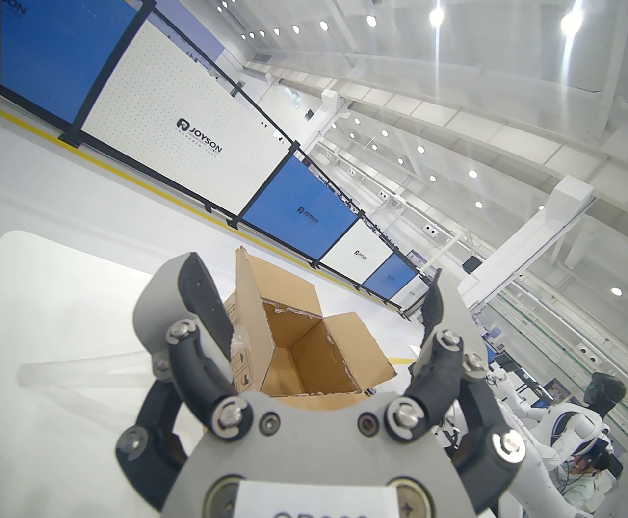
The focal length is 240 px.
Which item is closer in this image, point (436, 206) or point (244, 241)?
point (244, 241)

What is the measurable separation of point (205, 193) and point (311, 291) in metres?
2.160

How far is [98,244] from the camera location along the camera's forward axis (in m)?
1.276

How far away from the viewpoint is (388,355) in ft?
10.907

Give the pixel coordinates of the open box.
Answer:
[304, 339]

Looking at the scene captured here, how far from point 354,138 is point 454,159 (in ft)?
14.719

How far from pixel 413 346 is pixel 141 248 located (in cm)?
480.6

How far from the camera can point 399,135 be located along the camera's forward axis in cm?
998.7

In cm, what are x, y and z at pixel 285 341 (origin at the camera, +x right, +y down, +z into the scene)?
(-10.5, 25.1, 71.0)

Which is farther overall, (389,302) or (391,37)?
(391,37)

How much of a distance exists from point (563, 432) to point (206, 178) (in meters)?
3.299

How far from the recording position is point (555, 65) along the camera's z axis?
5.717 meters

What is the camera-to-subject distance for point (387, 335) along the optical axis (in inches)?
158.33

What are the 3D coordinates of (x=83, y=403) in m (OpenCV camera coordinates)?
(-0.344, 0.210, 0.312)

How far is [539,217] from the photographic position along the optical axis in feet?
21.765

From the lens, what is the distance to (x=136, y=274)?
0.544 meters

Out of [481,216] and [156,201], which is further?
[481,216]

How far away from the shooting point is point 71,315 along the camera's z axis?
0.385 metres
